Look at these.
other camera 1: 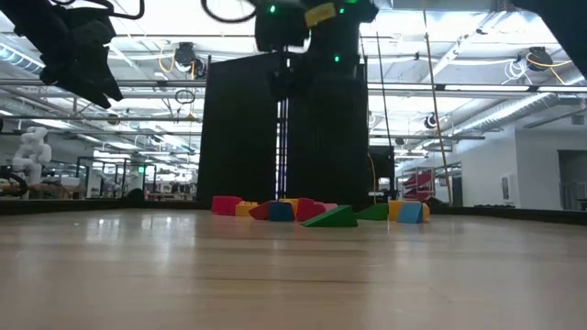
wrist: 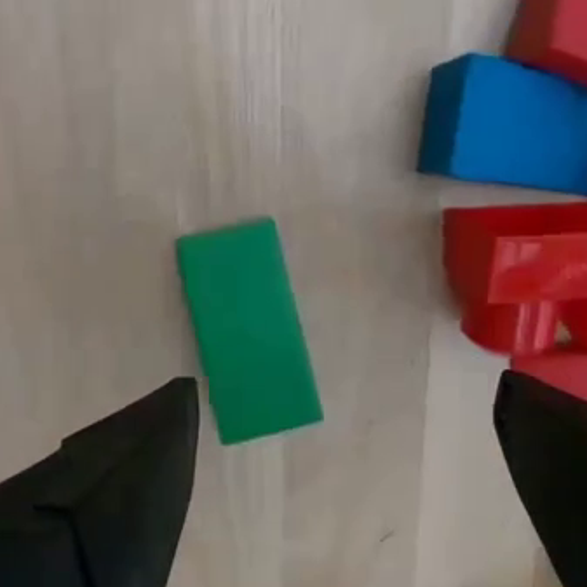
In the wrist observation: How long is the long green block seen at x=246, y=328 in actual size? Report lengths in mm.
59 millimeters.

